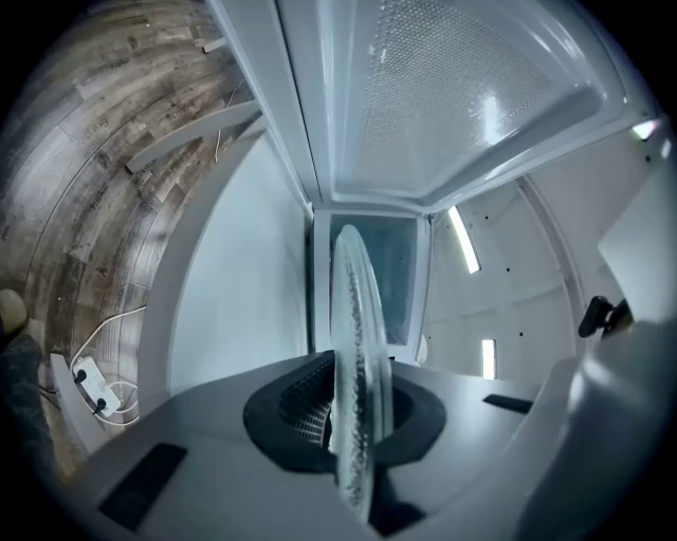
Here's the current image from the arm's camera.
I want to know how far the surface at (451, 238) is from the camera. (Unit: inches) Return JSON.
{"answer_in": 125.3}

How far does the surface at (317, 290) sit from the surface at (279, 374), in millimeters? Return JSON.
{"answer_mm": 226}

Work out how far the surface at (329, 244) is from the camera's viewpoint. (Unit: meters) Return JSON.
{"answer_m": 0.289}

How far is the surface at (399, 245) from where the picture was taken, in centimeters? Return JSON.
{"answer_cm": 42.8}

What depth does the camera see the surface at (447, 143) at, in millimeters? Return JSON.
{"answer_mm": 103}

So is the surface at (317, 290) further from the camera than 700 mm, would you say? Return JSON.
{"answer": false}

